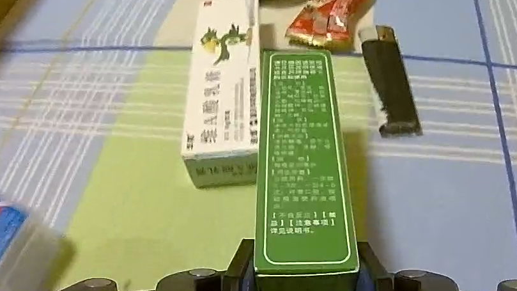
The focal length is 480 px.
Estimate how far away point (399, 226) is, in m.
0.23
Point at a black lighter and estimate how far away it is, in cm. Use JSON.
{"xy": [393, 86], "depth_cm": 27.2}
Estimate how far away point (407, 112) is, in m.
0.26
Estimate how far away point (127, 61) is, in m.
0.31
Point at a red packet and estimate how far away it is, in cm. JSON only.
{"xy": [332, 16], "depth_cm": 30.6}
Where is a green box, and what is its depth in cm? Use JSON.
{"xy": [303, 182], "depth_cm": 13.6}
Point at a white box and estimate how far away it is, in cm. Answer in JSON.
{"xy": [223, 105], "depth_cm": 24.3}
